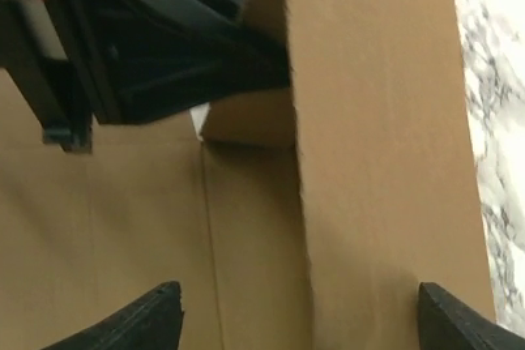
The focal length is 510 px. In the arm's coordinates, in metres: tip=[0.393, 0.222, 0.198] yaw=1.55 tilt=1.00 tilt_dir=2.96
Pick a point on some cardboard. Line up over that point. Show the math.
Cardboard: at (325, 197)
Where the gripper would land: (300, 295)
Offset right in the image ≈ 0.005 m
Offset up in the image ≈ 0.027 m
Image right, in the arm's axes = (cos(yaw), sin(yaw)) = (cos(1.55), sin(1.55)) = (0.021, 1.000)
Image up, in the arm's axes = (-sin(yaw), cos(yaw)) = (-1.000, 0.021)
Move = offset right * image right + offset up * image up = 0.005 * (0.021, 1.000) + 0.027 * (-1.000, 0.021) = (-0.027, 0.006) m
New position = tip + move = (0.393, 0.222) + (-0.027, 0.006) = (0.366, 0.228) m
Distance to move = sqrt((-0.027)^2 + 0.006^2) = 0.028 m
Lined up before the move (within 0.02 m)? 0.028 >= 0.02, so no
